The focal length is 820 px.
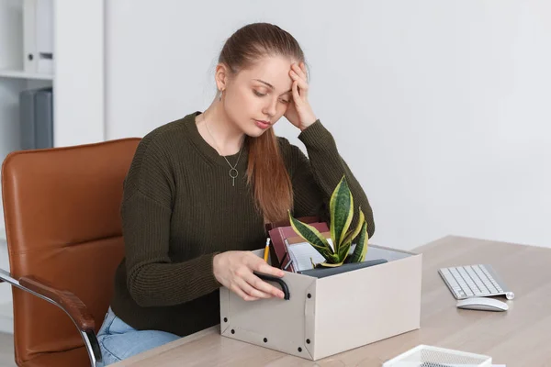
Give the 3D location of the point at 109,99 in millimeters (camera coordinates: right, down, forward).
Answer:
(-747, -379, 3703)

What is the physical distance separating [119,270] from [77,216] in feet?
0.76

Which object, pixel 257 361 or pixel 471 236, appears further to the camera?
pixel 471 236

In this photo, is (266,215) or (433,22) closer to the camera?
(266,215)

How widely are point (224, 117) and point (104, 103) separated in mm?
1962

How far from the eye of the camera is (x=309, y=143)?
6.17 ft

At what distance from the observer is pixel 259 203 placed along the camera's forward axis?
1.90 meters

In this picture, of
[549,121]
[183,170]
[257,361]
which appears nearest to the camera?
[257,361]

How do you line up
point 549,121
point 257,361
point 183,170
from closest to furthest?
point 257,361 < point 183,170 < point 549,121

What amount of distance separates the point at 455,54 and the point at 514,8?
0.26 meters

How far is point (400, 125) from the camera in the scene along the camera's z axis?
10.2ft

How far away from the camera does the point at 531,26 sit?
2820 mm

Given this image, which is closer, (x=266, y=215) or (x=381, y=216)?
(x=266, y=215)

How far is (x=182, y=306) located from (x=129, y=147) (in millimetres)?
550

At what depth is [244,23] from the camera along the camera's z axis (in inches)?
132

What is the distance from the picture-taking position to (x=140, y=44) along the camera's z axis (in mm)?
3605

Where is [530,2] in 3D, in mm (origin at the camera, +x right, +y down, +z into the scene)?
(870, -620, 2807)

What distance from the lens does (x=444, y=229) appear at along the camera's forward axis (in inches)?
121

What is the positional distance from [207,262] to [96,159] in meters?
0.69

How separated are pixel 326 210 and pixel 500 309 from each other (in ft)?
1.56

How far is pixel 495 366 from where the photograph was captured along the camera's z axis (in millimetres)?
1392

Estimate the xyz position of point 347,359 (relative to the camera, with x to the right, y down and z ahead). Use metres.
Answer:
(0.13, 0.31, 1.44)

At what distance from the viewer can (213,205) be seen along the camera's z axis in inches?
72.6
